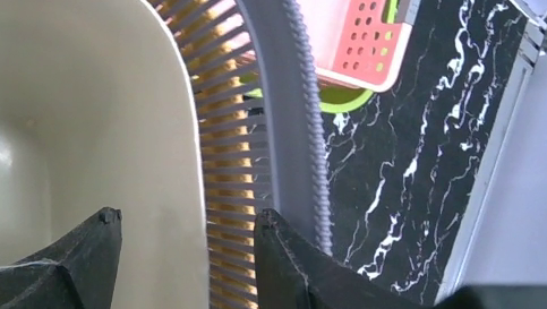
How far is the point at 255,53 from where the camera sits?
151 millimetres

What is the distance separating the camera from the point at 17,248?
13.97 inches

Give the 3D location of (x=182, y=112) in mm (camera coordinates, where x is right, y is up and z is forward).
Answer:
(-30, 14, 157)

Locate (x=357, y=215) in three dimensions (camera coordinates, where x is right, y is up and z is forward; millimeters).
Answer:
(96, -72, 593)

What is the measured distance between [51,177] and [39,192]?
16mm

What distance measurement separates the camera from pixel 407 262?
2.075 ft

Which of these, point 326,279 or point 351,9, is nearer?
point 326,279

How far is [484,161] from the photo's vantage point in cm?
71.1

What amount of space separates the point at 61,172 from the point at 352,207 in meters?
0.348

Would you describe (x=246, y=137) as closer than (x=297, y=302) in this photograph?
No

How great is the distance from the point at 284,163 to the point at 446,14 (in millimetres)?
605

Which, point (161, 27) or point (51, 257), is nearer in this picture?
point (51, 257)

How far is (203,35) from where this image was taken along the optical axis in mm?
159

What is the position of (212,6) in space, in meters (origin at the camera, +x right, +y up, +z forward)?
(-0.020, 0.047, 0.154)

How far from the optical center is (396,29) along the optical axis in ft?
1.510

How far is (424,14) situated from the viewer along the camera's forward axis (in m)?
0.659

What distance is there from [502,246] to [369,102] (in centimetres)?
28.6

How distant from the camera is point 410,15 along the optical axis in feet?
1.499

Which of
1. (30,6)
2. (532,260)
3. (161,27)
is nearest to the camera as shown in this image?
(161,27)

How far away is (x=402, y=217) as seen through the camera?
630 mm

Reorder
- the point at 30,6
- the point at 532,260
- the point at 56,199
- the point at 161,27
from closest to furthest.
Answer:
the point at 161,27, the point at 30,6, the point at 56,199, the point at 532,260

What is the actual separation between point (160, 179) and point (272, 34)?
6.7cm

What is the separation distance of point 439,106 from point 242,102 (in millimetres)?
561
